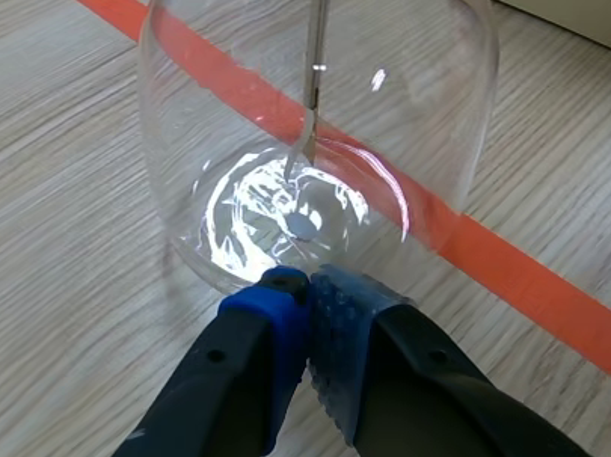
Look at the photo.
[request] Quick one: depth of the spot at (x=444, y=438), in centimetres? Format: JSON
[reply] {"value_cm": 9.5}
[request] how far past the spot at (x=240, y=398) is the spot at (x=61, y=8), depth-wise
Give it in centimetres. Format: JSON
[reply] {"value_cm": 17.2}
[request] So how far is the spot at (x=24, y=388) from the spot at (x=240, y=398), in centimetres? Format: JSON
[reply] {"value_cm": 9.1}
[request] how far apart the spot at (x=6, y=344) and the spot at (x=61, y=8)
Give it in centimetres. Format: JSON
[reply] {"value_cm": 17.4}
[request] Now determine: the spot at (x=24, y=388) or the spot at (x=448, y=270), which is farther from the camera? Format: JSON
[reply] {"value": "spot at (x=448, y=270)"}
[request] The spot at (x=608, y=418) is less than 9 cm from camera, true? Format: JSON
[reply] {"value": false}
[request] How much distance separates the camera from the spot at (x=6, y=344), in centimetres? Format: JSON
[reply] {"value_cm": 16.7}
